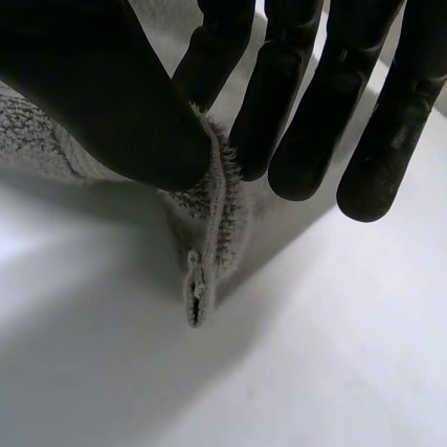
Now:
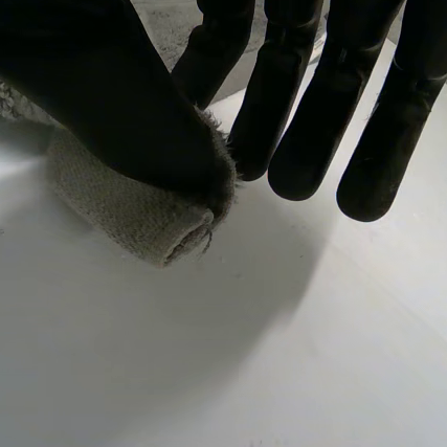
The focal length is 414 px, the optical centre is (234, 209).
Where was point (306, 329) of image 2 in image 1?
out of view
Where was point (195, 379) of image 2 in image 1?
out of view
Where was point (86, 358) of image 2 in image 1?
out of view
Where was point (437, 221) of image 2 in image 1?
out of view
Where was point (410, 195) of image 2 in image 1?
out of view
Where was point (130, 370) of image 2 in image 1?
out of view
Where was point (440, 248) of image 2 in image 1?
out of view
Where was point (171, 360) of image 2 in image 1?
out of view
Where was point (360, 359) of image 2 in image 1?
out of view
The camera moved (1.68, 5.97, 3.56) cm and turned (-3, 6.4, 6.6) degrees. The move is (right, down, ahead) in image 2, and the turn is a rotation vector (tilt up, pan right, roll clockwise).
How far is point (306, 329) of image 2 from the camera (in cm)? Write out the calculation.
In image 1: out of view, so can't triangulate
Depth ~ 13.7 cm
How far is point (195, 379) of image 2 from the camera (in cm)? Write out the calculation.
In image 1: out of view, so can't triangulate
Depth ~ 10.7 cm
